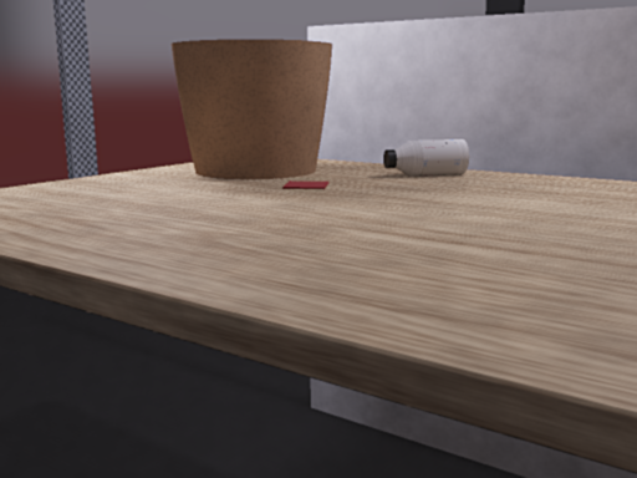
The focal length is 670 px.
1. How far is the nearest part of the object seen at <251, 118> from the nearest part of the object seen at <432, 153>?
around 11.0 cm
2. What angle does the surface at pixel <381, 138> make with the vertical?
around 0 degrees
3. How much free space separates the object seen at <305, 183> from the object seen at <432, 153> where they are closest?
around 10.7 cm
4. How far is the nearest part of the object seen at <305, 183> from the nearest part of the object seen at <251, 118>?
around 4.8 cm
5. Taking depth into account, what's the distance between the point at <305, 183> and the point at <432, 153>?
around 21.1 cm
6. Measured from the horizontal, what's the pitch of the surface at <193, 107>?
around 81 degrees
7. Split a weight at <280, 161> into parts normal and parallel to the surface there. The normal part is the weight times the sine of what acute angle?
around 10 degrees
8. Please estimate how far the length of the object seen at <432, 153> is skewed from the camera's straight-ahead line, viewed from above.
around 78 degrees
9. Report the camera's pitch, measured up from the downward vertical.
around 77 degrees
